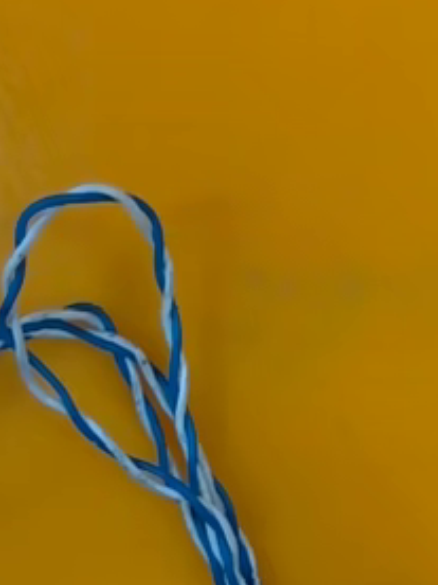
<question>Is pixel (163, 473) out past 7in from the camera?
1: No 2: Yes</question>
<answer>1</answer>
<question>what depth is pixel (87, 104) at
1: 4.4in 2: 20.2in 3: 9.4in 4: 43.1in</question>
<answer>1</answer>
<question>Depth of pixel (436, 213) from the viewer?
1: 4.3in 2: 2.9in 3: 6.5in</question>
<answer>1</answer>
